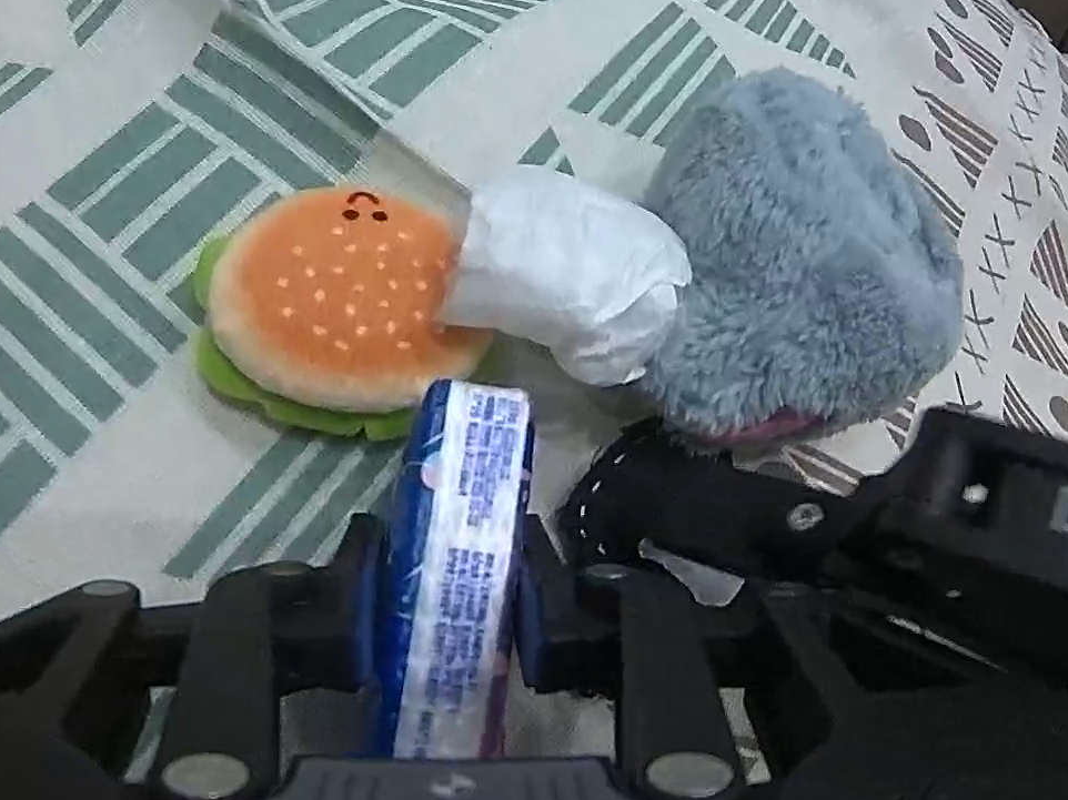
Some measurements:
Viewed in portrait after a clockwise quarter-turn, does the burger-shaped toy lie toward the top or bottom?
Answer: top
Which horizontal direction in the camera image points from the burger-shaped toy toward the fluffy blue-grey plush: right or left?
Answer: right
